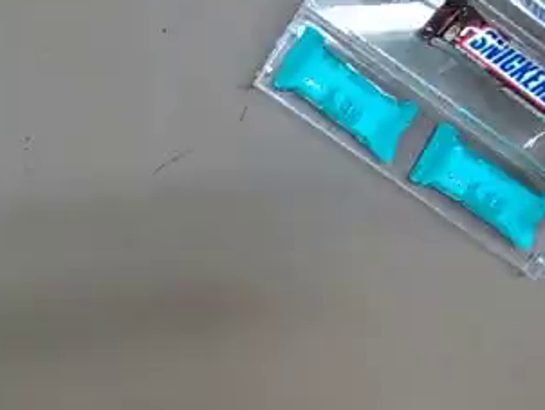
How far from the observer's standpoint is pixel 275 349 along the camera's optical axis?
25.75 inches

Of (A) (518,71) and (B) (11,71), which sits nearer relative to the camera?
(A) (518,71)

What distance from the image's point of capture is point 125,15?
60.5 cm

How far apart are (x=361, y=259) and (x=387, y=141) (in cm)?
11.3

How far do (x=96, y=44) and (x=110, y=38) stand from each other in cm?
1.3

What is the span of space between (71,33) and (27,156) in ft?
0.379

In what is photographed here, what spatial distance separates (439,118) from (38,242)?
1.234 ft

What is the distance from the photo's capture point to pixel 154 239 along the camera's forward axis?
0.639 meters

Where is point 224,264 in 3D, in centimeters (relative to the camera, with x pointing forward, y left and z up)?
(64.1, 4.3, -5.4)

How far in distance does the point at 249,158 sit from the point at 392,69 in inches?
5.76

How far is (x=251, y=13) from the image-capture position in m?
0.603

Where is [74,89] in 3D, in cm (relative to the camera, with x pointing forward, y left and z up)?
(61.7, 17.3, 10.2)

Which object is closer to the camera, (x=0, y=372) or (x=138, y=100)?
(x=138, y=100)

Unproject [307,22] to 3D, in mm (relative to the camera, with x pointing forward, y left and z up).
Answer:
(596, -30, 156)

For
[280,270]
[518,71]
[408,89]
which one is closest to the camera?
[518,71]

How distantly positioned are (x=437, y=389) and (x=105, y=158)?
37.4cm

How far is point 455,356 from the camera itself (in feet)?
2.136

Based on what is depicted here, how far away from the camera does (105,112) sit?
24.40 inches

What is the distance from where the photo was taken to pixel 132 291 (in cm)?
64.7

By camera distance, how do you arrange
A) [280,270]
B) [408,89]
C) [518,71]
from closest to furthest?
[518,71], [408,89], [280,270]

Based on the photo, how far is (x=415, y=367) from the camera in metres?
0.654

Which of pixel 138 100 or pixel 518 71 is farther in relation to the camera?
pixel 138 100

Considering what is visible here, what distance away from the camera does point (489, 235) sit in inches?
24.74
